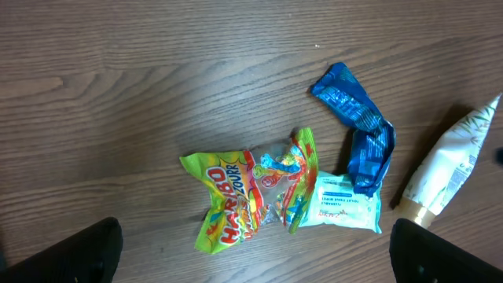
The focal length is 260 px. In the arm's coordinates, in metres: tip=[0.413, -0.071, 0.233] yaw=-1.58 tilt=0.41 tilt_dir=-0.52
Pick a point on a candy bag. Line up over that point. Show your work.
Candy bag: pixel (344, 208)
Spot straight below the gripper: (214, 153)
Offset right in the image ≈ 0.173 m
Offset up in the image ≈ -0.077 m
Image right, in the arm's axes = (cos(yaw), sin(yaw)) = (cos(-1.58), sin(-1.58)) = (-0.009, -1.000)
Image up, in the arm's axes = (-sin(yaw), cos(yaw)) = (1.000, -0.009)
Move = offset right × image right + offset up × image up = 0.173 × (-0.009, -1.000) + (-0.077) × (1.000, -0.009) = (-0.079, -0.172) m
Goal = tip + move = (0.413, -0.071) + (-0.079, -0.172) = (0.334, -0.243) m
Distance to move = √((-0.079)² + (-0.172)²) = 0.189 m
Lined up before moving (within 0.02 m)? 0.189 ≥ 0.02, so no
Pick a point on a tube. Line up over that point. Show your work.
Tube: pixel (441, 175)
Spot straight below the gripper: (214, 153)
Offset right in the image ≈ 0.304 m
Offset up in the image ≈ -0.033 m
Image right, in the arm's axes = (cos(yaw), sin(yaw)) = (cos(-1.58), sin(-1.58)) = (-0.009, -1.000)
Image up, in the arm's axes = (-sin(yaw), cos(yaw)) = (1.000, -0.009)
Move = offset right × image right + offset up × image up = 0.304 × (-0.009, -1.000) + (-0.033) × (1.000, -0.009) = (-0.036, -0.304) m
Goal = tip + move = (0.413, -0.071) + (-0.036, -0.304) = (0.377, -0.375) m
Distance to move = √((-0.036)² + (-0.304)²) = 0.306 m
Lined up before moving (within 0.02 m)? 0.306 ≥ 0.02, so no
